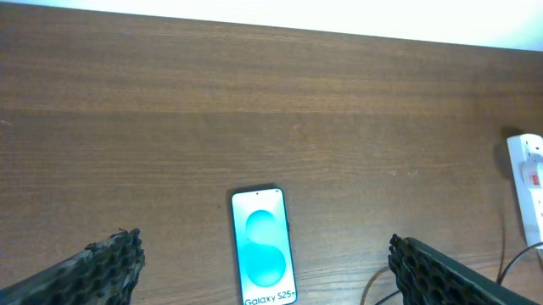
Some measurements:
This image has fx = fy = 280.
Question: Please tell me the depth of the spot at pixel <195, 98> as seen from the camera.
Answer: Looks like 15.8 in.

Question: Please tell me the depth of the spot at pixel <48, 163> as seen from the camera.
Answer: Looks like 13.4 in.

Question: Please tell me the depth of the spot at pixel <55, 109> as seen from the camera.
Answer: Looks like 13.9 in.

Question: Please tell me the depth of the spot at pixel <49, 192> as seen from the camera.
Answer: Looks like 13.2 in.

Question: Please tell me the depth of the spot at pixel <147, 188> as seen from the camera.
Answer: Looks like 14.3 in.

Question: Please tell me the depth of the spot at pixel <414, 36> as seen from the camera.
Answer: Looks like 20.1 in.

